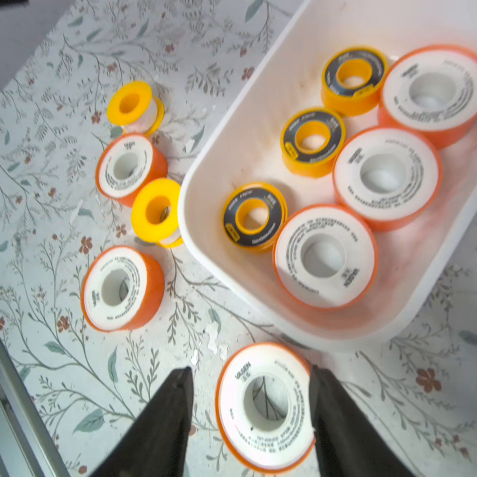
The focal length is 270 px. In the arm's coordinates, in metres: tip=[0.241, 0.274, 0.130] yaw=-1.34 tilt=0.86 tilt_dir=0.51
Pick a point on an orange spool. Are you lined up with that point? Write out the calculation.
Orange spool: at (132, 163)
Going straight down, the gripper lands at: (293, 364)
Gap right in the image ≈ -0.164 m
Gap up in the image ≈ 0.177 m
Image right, in the arm's axes = (cos(yaw), sin(yaw)) = (cos(-1.34), sin(-1.34)) = (0.229, -0.973)
Image up, in the arm's axes = (-sin(yaw), cos(yaw)) = (0.973, 0.229)
Move = gap right * image right + gap up * image up = -0.164 * (0.229, -0.973) + 0.177 * (0.973, 0.229) = (0.135, 0.200) m
New position = tip + move = (0.241, 0.274) + (0.135, 0.200) = (0.376, 0.474) m
Length of the move = sqrt(0.135^2 + 0.200^2) = 0.241 m
Lined up (within 0.02 m)? 0.241 >= 0.02, so no
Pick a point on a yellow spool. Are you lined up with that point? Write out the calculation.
Yellow spool: at (156, 202)
Going straight down, the gripper lands at: (293, 364)
Gap right in the image ≈ -0.125 m
Gap up in the image ≈ 0.127 m
Image right, in the arm's axes = (cos(yaw), sin(yaw)) = (cos(-1.34), sin(-1.34)) = (0.229, -0.973)
Image up, in the arm's axes = (-sin(yaw), cos(yaw)) = (0.973, 0.229)
Move = gap right * image right + gap up * image up = -0.125 * (0.229, -0.973) + 0.127 * (0.973, 0.229) = (0.095, 0.151) m
New position = tip + move = (0.241, 0.274) + (0.095, 0.151) = (0.336, 0.425) m
Length of the move = sqrt(0.095^2 + 0.151^2) = 0.178 m
Lined up (within 0.02 m)? 0.178 >= 0.02, so no
